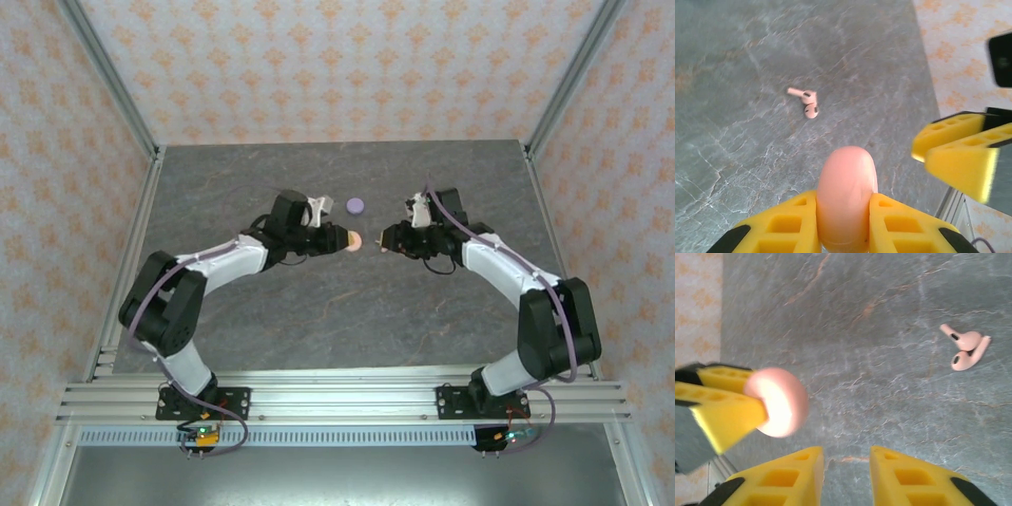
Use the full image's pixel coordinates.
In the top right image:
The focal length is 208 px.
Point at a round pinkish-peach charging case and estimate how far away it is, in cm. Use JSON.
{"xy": [847, 190], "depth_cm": 7.5}
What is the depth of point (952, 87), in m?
0.593
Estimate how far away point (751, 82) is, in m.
0.189
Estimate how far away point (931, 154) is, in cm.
13.6
